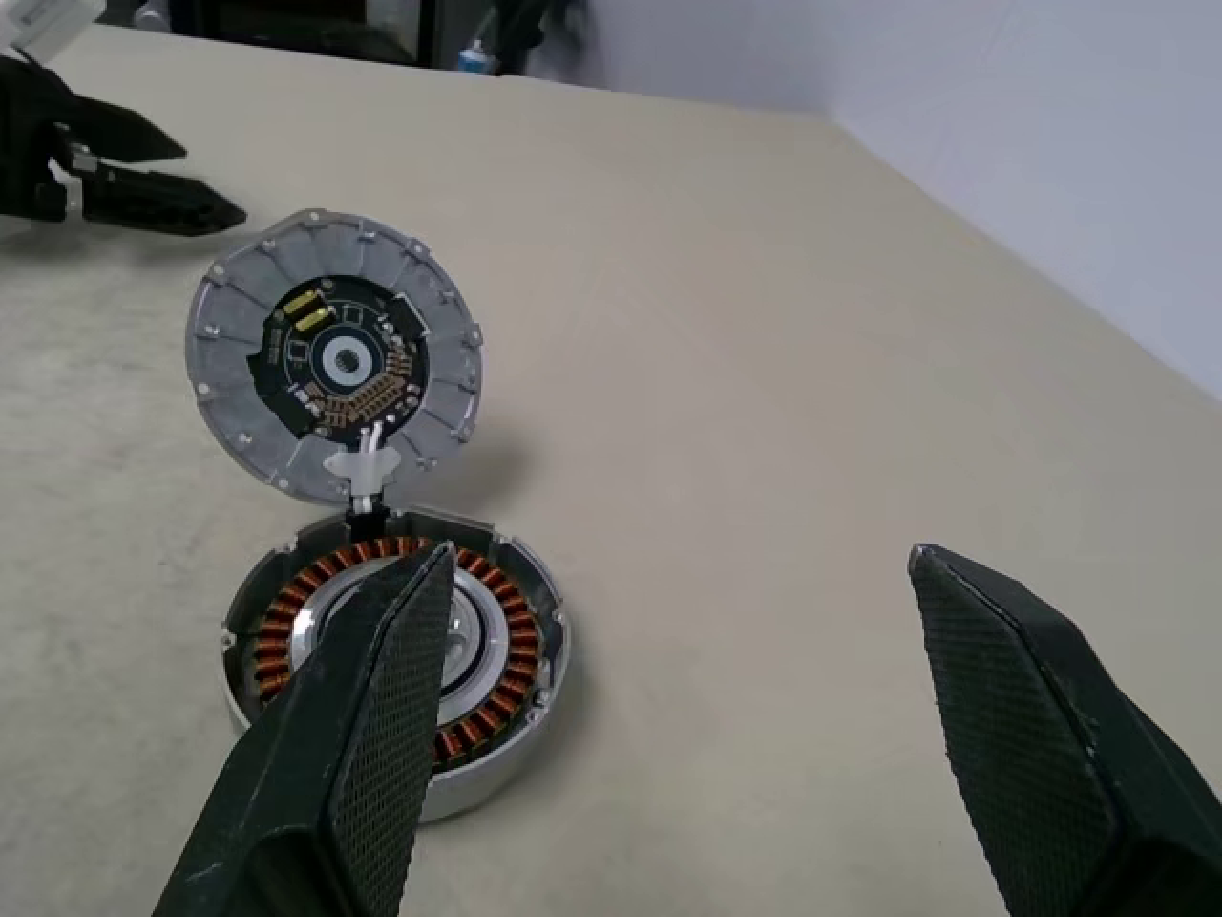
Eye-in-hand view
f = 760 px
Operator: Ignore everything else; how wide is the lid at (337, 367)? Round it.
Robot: Around 3 in across.
